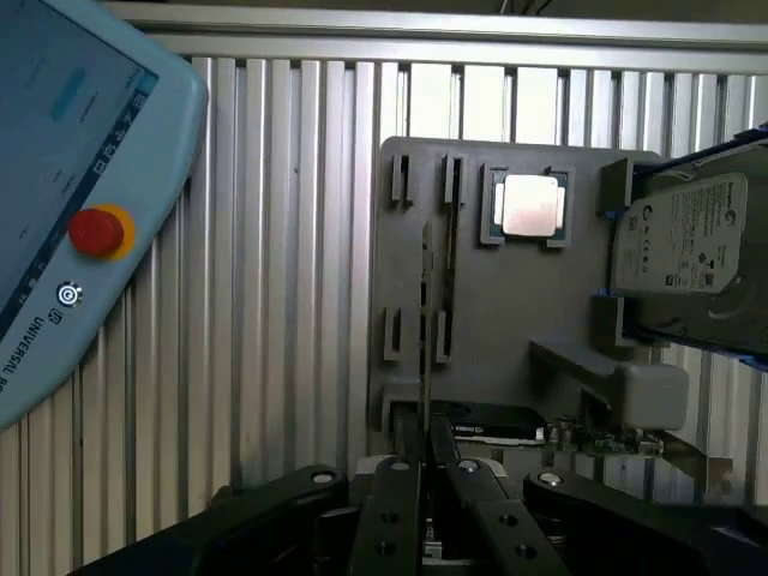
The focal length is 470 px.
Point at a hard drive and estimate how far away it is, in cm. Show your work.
Pixel: (678, 240)
Endpoints: (689, 157), (689, 343)
Size in pixels = 343 - 157 = 186 px
True size ≈ 10.5 cm
Distance = focal length · true size / size in pixels = 470 · 10.5 / 186 = 26.5 cm
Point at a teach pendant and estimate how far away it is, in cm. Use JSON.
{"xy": [60, 144], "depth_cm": 31.0}
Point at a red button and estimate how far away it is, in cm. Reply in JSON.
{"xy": [96, 231], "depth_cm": 29.3}
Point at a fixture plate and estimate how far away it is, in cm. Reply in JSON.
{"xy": [505, 313], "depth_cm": 34.7}
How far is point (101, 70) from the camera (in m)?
0.306
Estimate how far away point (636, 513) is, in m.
0.088
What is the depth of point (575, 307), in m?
0.348
